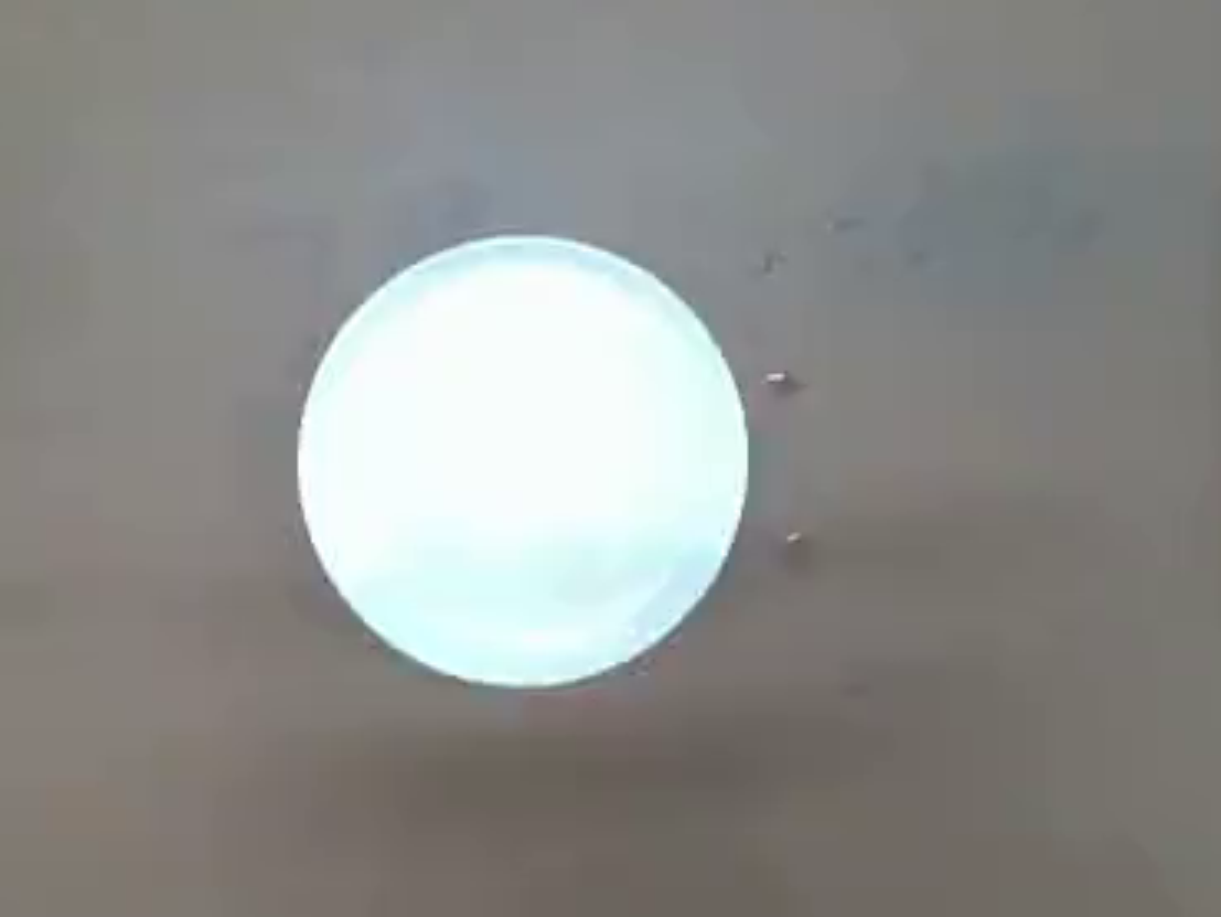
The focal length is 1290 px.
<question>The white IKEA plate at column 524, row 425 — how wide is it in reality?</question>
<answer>Approximately 18.3cm</answer>
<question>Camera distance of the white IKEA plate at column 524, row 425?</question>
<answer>Approximately 53.1cm</answer>
